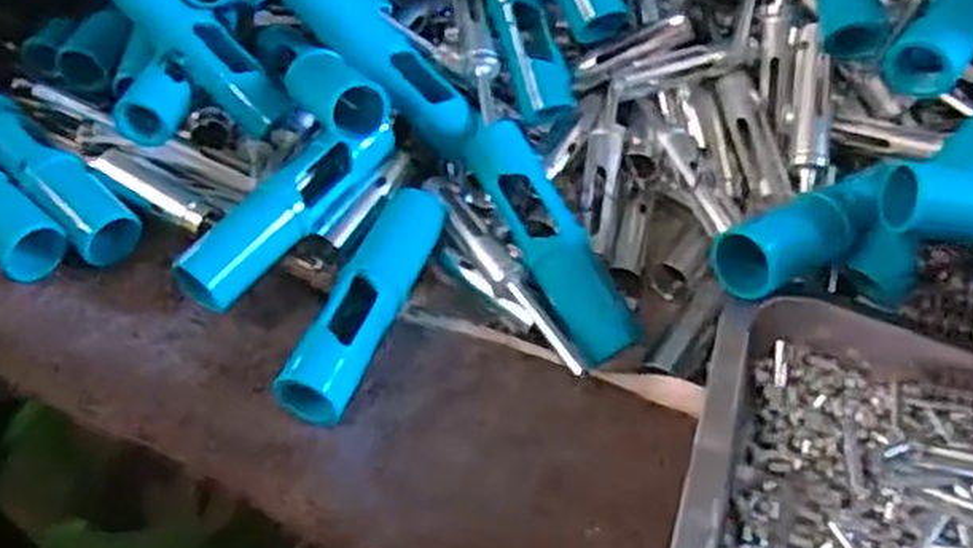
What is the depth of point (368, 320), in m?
0.389
